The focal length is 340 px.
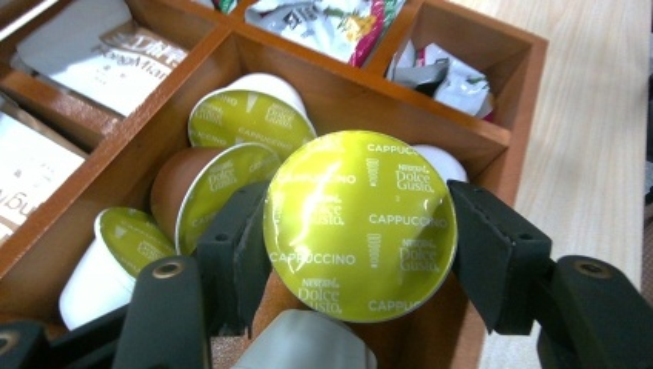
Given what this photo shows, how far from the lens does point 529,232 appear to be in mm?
67

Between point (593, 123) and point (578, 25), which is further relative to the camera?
point (578, 25)

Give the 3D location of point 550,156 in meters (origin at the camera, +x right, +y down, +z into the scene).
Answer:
(0.126, -0.016, 0.187)

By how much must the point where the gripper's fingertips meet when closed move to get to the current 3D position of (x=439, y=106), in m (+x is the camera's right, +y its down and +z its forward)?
(0.034, -0.038, 0.016)

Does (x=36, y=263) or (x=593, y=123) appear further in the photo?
(x=593, y=123)

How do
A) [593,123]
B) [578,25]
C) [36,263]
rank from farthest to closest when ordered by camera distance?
[578,25]
[593,123]
[36,263]

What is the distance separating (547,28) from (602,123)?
3.35 inches

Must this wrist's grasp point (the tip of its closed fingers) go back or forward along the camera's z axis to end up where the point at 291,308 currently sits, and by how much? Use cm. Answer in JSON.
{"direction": "forward", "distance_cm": 1.9}

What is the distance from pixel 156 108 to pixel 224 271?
0.265ft

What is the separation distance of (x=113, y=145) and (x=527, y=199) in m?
0.189

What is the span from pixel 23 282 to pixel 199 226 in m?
0.049

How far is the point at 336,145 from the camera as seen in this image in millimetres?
86

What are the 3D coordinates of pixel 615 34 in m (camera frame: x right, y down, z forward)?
(0.209, -0.109, 0.240)

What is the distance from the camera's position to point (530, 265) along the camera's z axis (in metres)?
0.065

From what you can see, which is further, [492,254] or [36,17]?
[36,17]

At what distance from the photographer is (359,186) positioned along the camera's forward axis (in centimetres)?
8.1

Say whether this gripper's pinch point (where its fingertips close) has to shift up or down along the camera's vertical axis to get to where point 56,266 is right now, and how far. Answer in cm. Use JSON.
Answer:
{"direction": "down", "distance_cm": 1.8}

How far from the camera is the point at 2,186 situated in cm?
11.4

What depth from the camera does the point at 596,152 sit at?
19.1 centimetres

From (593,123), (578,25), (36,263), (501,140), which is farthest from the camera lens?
(578,25)

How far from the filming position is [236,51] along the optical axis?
0.477 feet

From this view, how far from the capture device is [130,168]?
116 millimetres

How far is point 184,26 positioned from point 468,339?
162 millimetres

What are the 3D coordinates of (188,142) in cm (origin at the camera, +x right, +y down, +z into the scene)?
(-5.8, -1.8, 13.9)

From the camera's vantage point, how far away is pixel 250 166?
0.400 ft

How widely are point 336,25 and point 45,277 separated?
0.148m

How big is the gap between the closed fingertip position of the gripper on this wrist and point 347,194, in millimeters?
34
